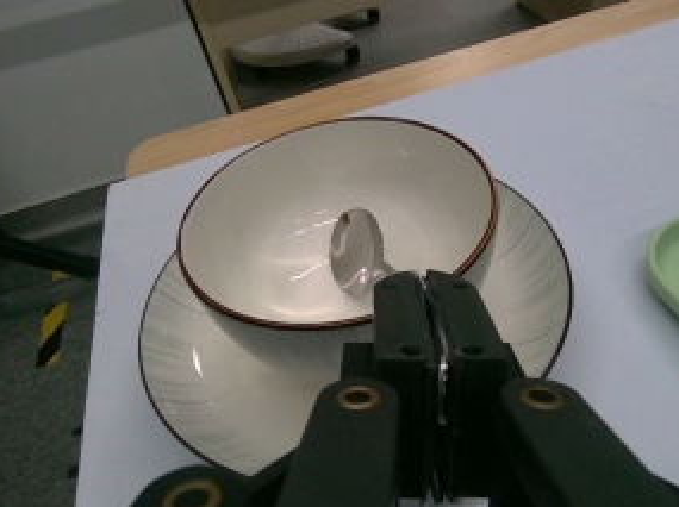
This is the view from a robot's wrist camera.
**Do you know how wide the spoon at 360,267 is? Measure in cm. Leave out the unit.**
2.2

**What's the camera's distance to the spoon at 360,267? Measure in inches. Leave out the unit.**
8.2

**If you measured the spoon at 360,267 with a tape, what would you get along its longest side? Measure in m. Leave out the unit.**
0.035

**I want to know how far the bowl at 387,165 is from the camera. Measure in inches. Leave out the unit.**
8.5

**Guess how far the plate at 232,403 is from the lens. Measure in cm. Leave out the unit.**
20.5

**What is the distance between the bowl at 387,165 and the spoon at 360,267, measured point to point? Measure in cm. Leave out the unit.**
4.6

